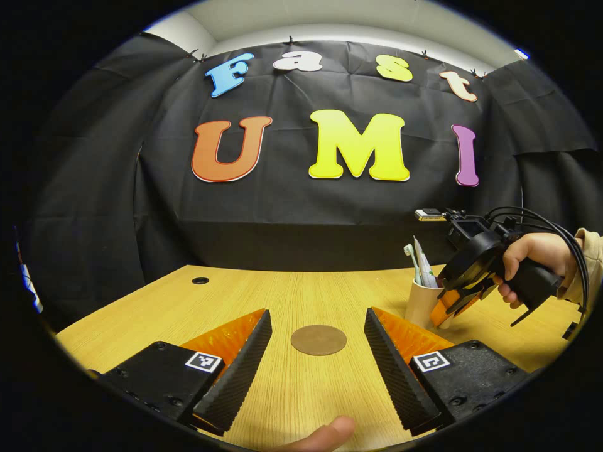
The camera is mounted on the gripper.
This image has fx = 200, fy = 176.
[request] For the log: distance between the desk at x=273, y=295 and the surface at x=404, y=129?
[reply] 75.2 centimetres
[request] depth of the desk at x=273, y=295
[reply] 44.9 centimetres
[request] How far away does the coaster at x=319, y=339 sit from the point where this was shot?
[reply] 26.9 centimetres
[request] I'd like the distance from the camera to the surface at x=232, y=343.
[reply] 9.3 centimetres
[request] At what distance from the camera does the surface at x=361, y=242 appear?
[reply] 62.2 centimetres
